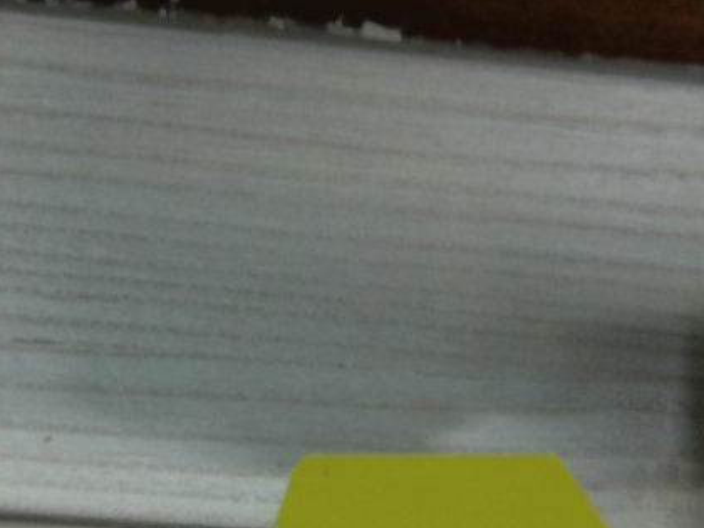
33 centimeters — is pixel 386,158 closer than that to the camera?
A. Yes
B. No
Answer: A. Yes
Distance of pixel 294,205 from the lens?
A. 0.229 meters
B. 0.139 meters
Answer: A. 0.229 meters
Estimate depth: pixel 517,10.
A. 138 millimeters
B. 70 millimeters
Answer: A. 138 millimeters
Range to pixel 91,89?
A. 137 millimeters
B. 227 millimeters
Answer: B. 227 millimeters
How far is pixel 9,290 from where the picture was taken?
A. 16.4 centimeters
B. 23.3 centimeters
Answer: B. 23.3 centimeters
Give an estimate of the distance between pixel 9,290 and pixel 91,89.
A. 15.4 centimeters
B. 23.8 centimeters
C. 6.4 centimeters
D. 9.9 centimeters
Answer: C. 6.4 centimeters
